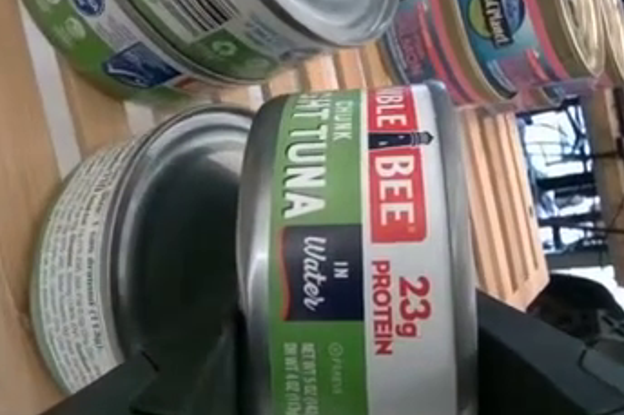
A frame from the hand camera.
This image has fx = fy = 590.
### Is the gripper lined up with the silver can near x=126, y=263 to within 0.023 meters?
No

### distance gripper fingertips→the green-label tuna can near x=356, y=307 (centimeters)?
3.0

